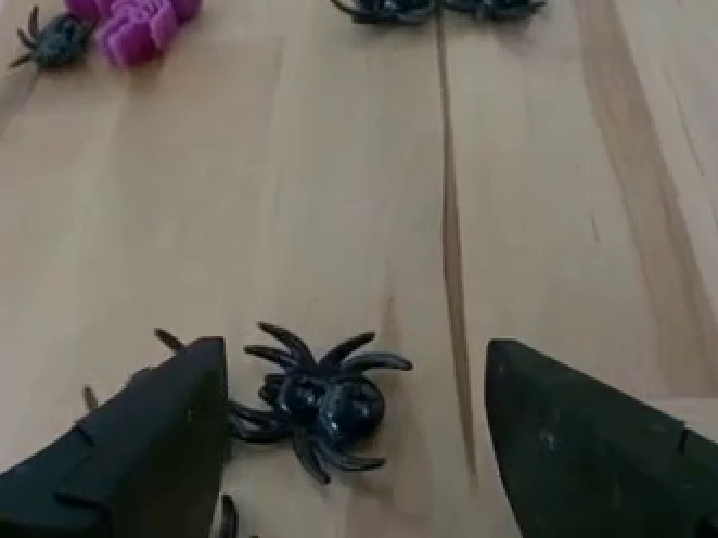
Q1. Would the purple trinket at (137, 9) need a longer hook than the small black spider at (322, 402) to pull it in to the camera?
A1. Yes

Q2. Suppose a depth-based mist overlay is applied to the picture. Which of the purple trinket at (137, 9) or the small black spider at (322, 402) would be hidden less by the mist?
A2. The small black spider

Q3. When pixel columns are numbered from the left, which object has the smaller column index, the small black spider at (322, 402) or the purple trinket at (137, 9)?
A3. The purple trinket

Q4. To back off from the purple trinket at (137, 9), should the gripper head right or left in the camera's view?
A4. Right

